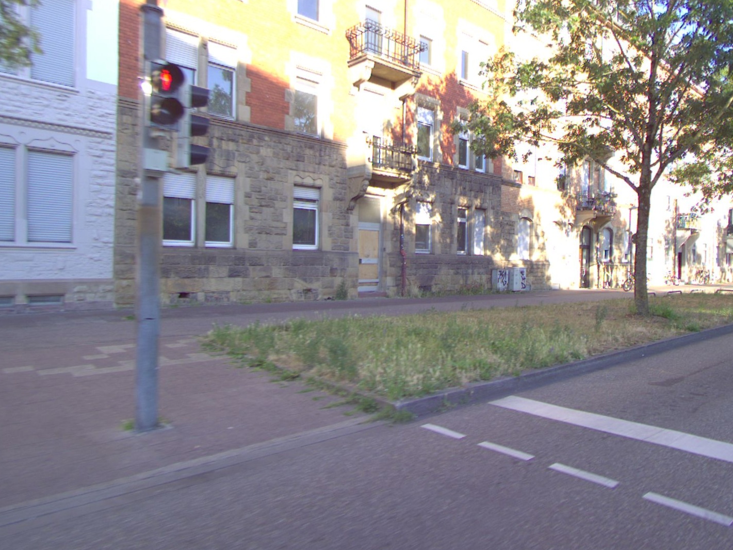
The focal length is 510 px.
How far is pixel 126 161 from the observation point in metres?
13.0

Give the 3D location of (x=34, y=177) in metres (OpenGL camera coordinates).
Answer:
(-7.44, 2.13, -12.09)

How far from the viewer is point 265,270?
15.3 metres

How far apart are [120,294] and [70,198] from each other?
7.95 ft

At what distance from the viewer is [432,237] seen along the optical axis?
65.9ft

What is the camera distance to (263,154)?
15.3 m

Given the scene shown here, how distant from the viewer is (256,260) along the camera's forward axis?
15.2 meters

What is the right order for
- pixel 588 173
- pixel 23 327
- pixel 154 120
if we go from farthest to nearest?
pixel 588 173 > pixel 23 327 > pixel 154 120

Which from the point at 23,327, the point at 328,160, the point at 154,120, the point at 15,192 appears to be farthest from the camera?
the point at 328,160

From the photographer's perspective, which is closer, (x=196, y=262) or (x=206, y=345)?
(x=206, y=345)

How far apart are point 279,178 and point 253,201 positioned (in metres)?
1.11

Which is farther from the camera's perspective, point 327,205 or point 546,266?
point 546,266

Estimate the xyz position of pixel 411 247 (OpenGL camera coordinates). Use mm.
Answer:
(1734, 983, -19197)

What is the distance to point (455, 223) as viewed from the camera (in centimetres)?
2435

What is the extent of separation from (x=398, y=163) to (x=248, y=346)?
38.2 ft

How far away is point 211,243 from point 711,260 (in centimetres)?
4249

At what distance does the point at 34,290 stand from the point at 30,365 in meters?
6.04

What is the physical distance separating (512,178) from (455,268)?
5.62 m

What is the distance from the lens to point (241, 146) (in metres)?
14.8

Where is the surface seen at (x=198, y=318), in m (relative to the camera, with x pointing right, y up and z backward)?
(-3.63, -0.91, -11.50)

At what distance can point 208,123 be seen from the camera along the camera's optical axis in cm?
501

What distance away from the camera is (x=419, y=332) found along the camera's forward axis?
29.3 ft
